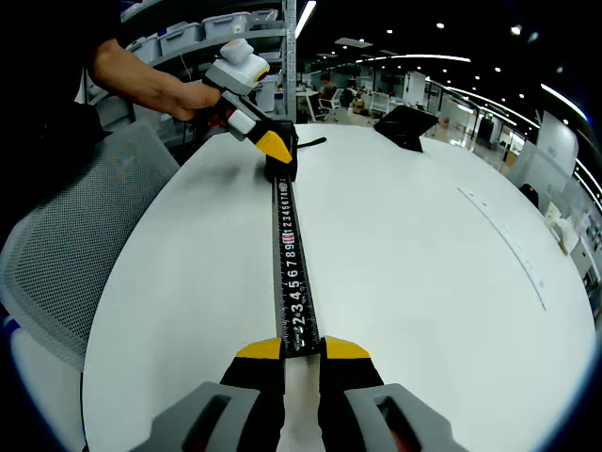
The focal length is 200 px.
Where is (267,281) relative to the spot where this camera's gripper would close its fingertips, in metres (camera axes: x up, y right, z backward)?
(0.027, -0.035, -0.038)

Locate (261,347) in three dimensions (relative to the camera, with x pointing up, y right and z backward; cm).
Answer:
(-5.5, -2.1, -8.8)

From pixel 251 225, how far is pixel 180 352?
0.15m

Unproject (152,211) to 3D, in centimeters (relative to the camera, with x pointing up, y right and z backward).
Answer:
(4.4, -23.3, -24.1)

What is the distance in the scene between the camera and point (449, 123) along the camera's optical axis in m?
3.36

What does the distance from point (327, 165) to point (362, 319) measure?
0.885 feet

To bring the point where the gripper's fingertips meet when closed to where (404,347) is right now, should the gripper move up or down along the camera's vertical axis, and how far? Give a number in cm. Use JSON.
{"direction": "down", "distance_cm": 2.0}

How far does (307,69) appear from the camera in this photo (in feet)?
12.54

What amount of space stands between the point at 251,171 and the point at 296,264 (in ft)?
0.72

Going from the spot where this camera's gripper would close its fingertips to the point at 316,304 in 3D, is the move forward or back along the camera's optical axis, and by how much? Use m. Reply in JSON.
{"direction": "forward", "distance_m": 0.024}

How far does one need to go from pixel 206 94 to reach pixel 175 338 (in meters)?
0.27

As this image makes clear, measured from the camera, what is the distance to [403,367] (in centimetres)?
11.0

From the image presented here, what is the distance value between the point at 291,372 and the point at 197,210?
22.2 centimetres

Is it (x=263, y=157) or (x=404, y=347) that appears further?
(x=263, y=157)

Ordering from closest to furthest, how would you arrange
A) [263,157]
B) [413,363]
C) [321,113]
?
[413,363], [263,157], [321,113]

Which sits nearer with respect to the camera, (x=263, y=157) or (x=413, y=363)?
(x=413, y=363)

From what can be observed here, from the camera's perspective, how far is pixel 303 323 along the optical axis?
118 millimetres

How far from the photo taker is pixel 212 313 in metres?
0.14

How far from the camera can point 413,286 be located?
0.16m

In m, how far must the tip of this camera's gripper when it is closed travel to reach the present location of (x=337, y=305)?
0.03

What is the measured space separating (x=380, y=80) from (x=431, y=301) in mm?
6111

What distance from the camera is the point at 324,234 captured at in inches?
8.05

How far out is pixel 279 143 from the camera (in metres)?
0.24

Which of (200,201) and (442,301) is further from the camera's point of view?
(200,201)

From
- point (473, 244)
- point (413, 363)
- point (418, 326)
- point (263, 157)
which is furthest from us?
point (263, 157)

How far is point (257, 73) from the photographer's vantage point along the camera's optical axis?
7.77 inches

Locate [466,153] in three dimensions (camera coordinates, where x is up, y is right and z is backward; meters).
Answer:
(0.365, 0.690, -0.579)
